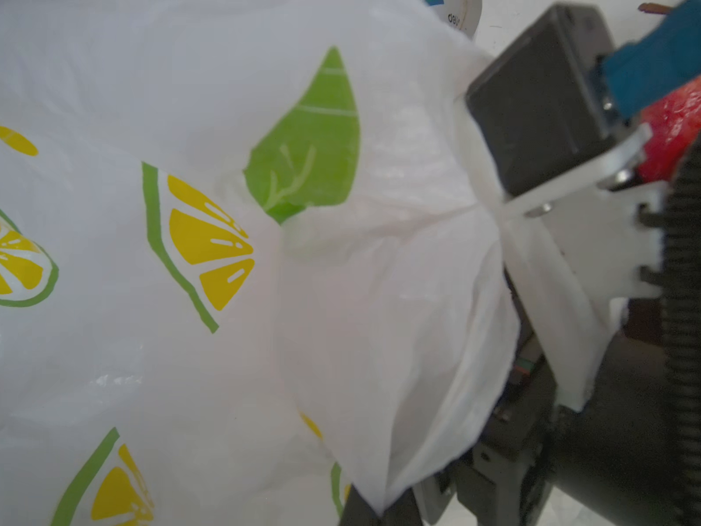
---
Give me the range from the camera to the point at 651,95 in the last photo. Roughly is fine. 6cm
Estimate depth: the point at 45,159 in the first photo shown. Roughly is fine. 14cm
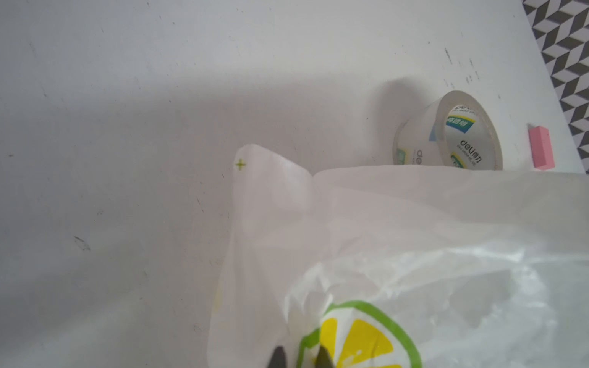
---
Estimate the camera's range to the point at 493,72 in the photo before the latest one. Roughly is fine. 7cm
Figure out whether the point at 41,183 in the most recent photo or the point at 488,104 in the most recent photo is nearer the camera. the point at 41,183 in the most recent photo
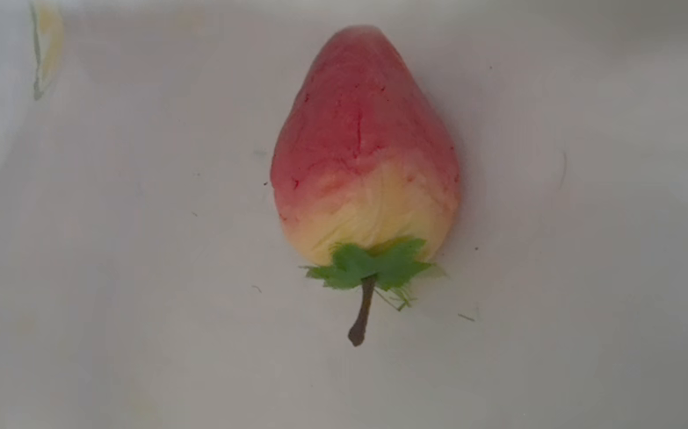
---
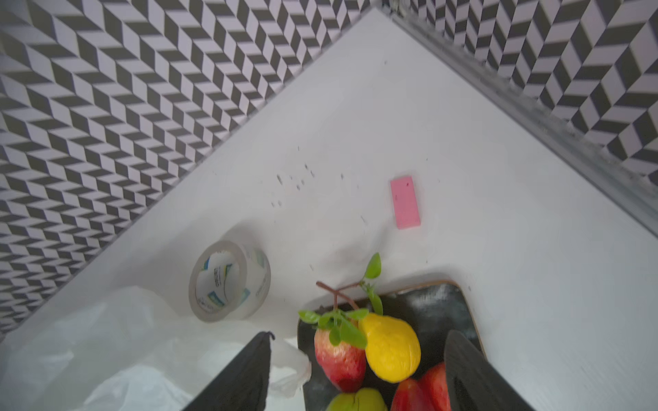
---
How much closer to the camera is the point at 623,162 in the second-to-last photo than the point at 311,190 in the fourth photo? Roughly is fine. 20cm
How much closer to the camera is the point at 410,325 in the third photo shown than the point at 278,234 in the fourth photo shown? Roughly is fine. 17cm
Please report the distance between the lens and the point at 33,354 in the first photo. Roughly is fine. 16cm
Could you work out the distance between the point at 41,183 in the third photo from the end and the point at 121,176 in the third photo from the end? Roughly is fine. 4cm
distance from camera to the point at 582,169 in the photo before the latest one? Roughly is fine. 16cm
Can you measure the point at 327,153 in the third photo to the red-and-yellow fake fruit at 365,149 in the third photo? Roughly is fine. 1cm
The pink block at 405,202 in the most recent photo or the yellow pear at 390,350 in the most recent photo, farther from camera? the pink block
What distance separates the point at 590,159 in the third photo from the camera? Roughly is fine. 16cm
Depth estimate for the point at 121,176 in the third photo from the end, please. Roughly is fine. 16cm
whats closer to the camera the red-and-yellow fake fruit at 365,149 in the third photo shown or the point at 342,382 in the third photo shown the red-and-yellow fake fruit at 365,149 in the third photo shown
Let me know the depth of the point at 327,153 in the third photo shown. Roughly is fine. 16cm
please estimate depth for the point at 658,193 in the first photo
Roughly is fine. 7cm
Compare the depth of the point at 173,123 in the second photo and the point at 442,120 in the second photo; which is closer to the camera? the point at 173,123 in the second photo
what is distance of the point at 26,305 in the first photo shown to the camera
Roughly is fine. 16cm
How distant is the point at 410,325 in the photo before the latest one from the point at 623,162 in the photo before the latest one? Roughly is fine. 7cm
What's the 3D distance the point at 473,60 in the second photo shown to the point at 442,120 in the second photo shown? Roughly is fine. 25cm
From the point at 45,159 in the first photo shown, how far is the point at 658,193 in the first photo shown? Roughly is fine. 23cm
